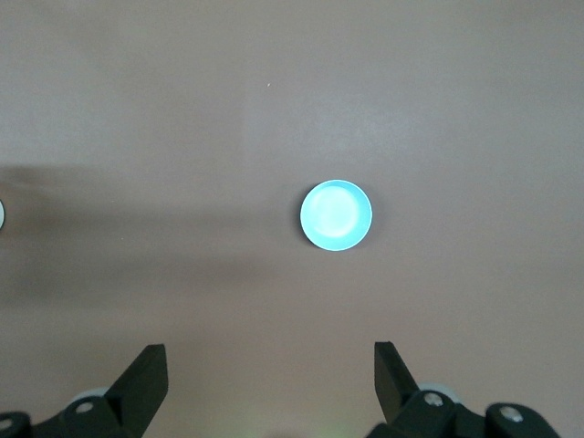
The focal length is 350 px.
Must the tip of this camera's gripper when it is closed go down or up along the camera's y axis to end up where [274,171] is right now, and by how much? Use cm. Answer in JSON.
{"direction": "up", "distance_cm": 14.7}

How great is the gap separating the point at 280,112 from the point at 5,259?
1.854 feet

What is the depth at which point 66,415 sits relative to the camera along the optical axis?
0.101m

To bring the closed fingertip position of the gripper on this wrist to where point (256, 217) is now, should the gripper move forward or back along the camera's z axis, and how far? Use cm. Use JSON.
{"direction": "forward", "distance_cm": 47.5}

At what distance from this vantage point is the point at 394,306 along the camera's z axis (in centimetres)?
66.7

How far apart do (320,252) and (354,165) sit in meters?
0.168

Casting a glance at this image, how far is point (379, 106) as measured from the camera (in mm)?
607

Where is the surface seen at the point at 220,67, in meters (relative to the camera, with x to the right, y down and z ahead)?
(-0.125, -0.258, 0.592)

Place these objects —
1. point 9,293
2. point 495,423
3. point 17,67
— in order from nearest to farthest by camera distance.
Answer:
point 495,423, point 17,67, point 9,293

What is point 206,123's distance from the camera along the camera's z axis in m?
0.606

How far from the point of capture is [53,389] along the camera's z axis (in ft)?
2.203

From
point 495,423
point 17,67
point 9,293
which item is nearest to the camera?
point 495,423

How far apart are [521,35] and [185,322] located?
77.8 cm

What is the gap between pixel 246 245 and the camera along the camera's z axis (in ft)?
2.120

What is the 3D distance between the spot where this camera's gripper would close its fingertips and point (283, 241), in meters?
0.482

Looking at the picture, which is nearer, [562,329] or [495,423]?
[495,423]

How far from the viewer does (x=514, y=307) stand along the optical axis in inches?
26.49

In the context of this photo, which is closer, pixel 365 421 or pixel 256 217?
pixel 256 217

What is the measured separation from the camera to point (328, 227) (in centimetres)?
62.5

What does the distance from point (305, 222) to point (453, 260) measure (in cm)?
29.0

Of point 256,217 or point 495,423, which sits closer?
point 495,423

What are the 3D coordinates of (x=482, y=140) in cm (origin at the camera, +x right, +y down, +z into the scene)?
(33.2, -14.0, 62.0)

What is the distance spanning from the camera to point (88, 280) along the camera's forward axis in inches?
25.41

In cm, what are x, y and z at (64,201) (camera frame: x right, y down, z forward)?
(-40.9, -3.4, 62.3)

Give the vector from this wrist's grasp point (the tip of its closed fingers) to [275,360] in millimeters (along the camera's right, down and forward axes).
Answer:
(-26, 208, 508)

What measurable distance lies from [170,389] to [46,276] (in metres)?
0.311

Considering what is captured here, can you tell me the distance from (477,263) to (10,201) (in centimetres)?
85.6
